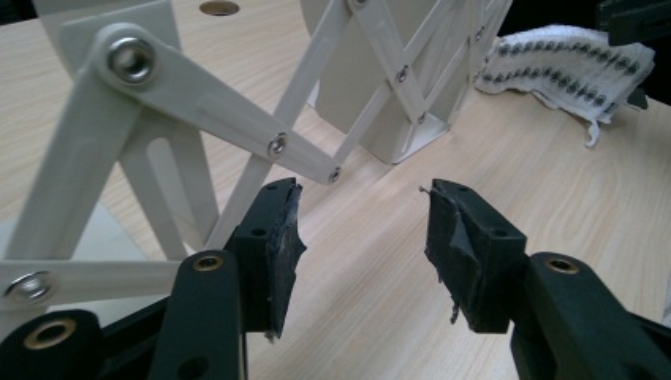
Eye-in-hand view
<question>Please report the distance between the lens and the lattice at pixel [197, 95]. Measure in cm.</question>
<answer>8.7</answer>
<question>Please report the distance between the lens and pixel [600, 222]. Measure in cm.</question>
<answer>25.9</answer>
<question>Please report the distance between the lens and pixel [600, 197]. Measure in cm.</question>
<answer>27.7</answer>
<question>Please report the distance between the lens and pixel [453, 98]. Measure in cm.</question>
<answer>28.7</answer>
